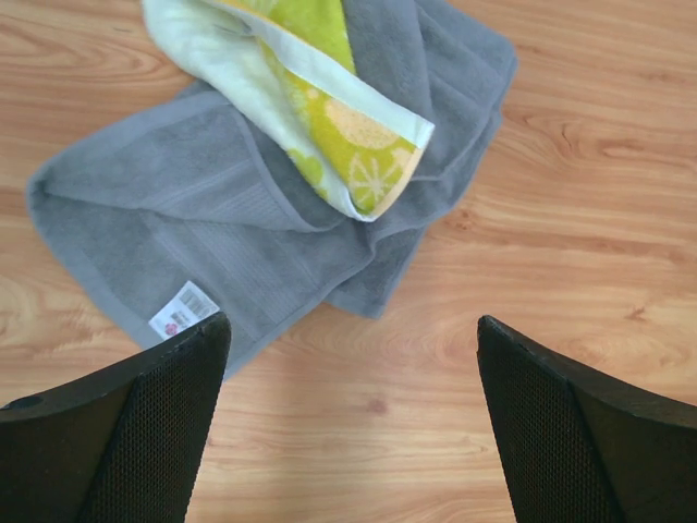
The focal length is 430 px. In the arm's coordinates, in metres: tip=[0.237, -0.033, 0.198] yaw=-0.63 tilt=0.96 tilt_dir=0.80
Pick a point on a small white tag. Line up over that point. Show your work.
Small white tag: at (190, 307)
Where the gripper would land: (310, 310)
Offset right in the picture ≈ -0.086 m
Offset up in the picture ≈ 0.001 m
Picture right, in the arm's axes = (cos(yaw), sin(yaw)) = (cos(-0.63), sin(-0.63)) = (0.808, -0.589)
Picture up, in the arm's axes = (-sin(yaw), cos(yaw)) = (0.589, 0.808)
Move = offset right × picture right + offset up × picture up = -0.086 × (0.808, -0.589) + 0.001 × (0.589, 0.808) = (-0.069, 0.051) m
New position = tip + move = (0.237, -0.033) + (-0.069, 0.051) = (0.168, 0.018) m
Length of the move = √((-0.069)² + 0.051²) = 0.086 m
Lined up to begin with (within 0.02 m)? 0.086 ≥ 0.02, so no
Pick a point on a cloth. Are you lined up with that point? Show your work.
Cloth: at (277, 57)
Where the gripper would land: (310, 310)
Offset right in the picture ≈ -0.028 m
Offset up in the picture ≈ 0.163 m
Picture right, in the arm's axes = (cos(yaw), sin(yaw)) = (cos(-0.63), sin(-0.63)) = (0.808, -0.589)
Picture up, in the arm's axes = (-sin(yaw), cos(yaw)) = (0.589, 0.808)
Move = offset right × picture right + offset up × picture up = -0.028 × (0.808, -0.589) + 0.163 × (0.589, 0.808) = (0.073, 0.148) m
New position = tip + move = (0.237, -0.033) + (0.073, 0.148) = (0.310, 0.115) m
Length of the move = √(0.073² + 0.148²) = 0.165 m
Lined up (within 0.02 m)? 0.165 ≥ 0.02, so no
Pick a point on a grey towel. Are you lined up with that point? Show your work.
Grey towel: at (180, 193)
Where the gripper would land: (310, 310)
Offset right in the picture ≈ -0.091 m
Offset up in the picture ≈ 0.079 m
Picture right, in the arm's axes = (cos(yaw), sin(yaw)) = (cos(-0.63), sin(-0.63)) = (0.808, -0.589)
Picture up, in the arm's axes = (-sin(yaw), cos(yaw)) = (0.589, 0.808)
Move = offset right × picture right + offset up × picture up = -0.091 × (0.808, -0.589) + 0.079 × (0.589, 0.808) = (-0.027, 0.117) m
New position = tip + move = (0.237, -0.033) + (-0.027, 0.117) = (0.210, 0.084) m
Length of the move = √((-0.027)² + 0.117²) = 0.120 m
Lined up (within 0.02 m)? 0.120 ≥ 0.02, so no
